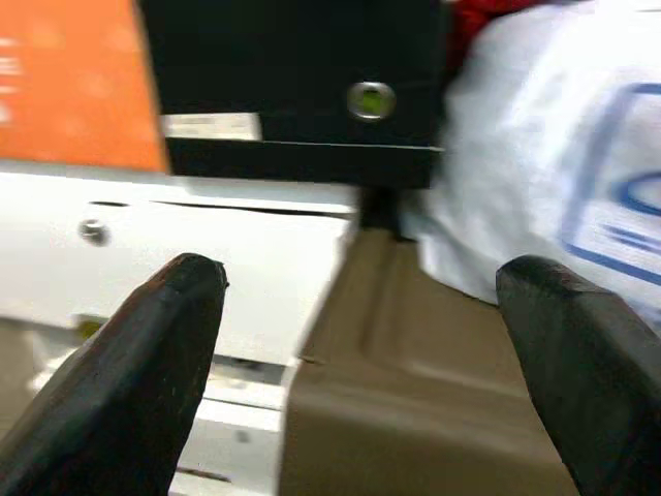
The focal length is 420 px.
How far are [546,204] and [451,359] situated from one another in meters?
0.108

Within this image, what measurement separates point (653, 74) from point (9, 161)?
0.471 metres

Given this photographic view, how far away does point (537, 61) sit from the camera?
0.883 feet

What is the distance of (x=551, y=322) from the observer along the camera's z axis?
7.7cm

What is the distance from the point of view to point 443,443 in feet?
0.621

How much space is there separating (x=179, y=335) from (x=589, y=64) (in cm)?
28.0

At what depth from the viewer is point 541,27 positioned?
0.944 feet

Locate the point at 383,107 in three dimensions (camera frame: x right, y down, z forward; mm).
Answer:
(35, -89, 273)

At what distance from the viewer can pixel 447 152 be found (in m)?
0.307

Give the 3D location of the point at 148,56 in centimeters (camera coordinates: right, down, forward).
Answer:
(-12.4, -12.7, 28.2)

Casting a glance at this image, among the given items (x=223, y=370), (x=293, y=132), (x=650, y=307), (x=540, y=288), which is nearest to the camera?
(x=540, y=288)

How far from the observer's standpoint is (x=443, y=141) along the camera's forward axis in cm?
31.4

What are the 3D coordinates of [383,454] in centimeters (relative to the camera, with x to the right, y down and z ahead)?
(2.6, 10.0, 19.7)

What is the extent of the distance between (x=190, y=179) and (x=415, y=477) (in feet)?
0.869

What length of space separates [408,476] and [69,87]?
33.8 cm

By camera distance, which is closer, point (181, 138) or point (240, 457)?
point (181, 138)

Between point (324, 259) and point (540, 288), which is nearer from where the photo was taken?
point (540, 288)

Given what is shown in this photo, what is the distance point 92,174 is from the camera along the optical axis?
0.348m

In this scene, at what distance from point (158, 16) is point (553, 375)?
0.299m

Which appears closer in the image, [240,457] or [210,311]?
[210,311]

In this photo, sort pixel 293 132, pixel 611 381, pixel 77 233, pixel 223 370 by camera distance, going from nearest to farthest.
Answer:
pixel 611 381
pixel 293 132
pixel 77 233
pixel 223 370

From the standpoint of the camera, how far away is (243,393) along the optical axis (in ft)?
1.492

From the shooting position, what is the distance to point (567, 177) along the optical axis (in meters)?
0.242
